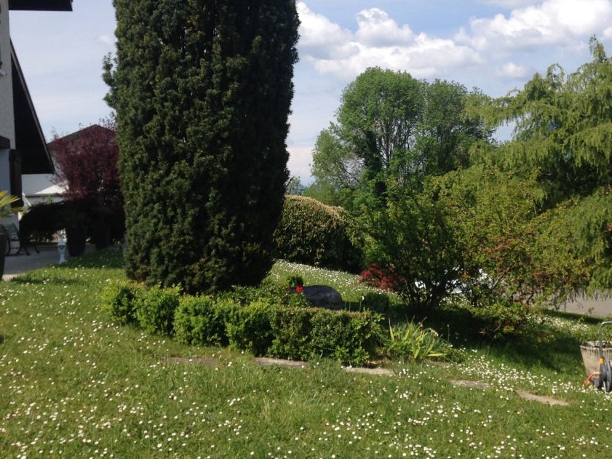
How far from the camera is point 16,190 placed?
1615 centimetres

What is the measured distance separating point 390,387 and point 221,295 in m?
2.67

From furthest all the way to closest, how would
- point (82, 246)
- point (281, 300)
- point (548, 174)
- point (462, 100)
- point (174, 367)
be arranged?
point (462, 100) → point (548, 174) → point (82, 246) → point (281, 300) → point (174, 367)

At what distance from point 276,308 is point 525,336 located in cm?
472

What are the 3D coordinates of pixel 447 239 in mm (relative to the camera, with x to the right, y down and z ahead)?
(2029, 146, 9459)

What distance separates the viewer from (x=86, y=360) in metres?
6.60

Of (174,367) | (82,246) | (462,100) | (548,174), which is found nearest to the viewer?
(174,367)

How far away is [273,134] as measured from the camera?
8.95m

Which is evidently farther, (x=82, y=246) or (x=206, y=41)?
(x=82, y=246)

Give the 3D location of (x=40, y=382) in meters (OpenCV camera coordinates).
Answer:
(-2.27, 1.31, 6.02)

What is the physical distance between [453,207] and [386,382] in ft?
12.7

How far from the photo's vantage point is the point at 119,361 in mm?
6647

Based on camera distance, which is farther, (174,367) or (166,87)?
(166,87)

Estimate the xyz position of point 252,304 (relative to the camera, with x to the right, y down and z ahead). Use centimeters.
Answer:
(-57, 81, 739)

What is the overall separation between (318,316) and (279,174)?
258 cm

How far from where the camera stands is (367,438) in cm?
525

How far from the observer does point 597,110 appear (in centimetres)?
1671

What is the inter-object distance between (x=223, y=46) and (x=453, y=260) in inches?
170

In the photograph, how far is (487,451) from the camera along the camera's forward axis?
17.1 feet

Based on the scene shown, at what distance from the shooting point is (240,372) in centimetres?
652

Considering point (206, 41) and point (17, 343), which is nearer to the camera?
point (17, 343)

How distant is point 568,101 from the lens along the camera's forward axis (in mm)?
17622

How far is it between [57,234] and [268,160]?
1027 centimetres
